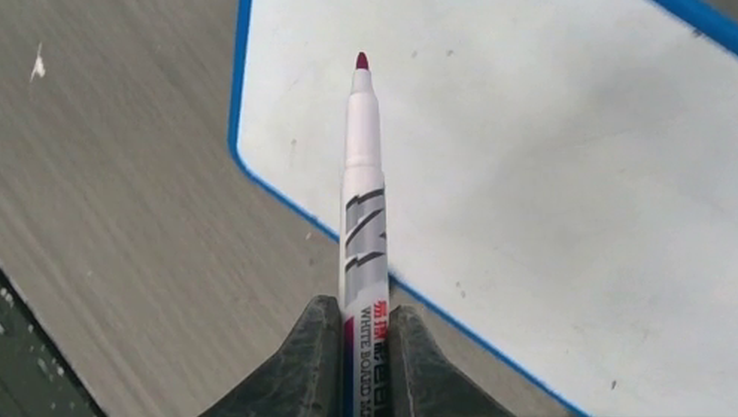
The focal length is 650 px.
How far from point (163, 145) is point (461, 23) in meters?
0.23

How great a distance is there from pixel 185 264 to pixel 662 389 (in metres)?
0.27

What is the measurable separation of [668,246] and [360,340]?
165 mm

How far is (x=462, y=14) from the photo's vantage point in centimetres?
21.8

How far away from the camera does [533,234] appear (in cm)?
27.5

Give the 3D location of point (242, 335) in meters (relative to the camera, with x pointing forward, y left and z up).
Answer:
(0.383, 0.075, -0.076)

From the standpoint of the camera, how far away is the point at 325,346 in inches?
4.47

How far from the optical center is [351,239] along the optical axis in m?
0.14

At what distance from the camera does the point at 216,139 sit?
38.4 centimetres

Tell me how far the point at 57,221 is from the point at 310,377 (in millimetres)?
356

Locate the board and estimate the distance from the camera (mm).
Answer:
(650,173), 222 mm

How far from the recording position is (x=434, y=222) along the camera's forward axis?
30.4 cm

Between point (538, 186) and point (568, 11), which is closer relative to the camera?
point (568, 11)

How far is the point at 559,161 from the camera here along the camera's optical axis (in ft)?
0.79

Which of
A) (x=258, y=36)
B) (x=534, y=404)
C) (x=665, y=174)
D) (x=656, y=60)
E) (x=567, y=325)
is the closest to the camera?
(x=656, y=60)

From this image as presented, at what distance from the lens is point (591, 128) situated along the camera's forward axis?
22.3 cm

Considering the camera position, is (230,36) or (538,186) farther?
(230,36)

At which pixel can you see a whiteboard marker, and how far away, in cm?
(360, 173), 14.3 cm

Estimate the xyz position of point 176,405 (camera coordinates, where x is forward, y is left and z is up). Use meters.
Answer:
(0.391, 0.118, -0.121)
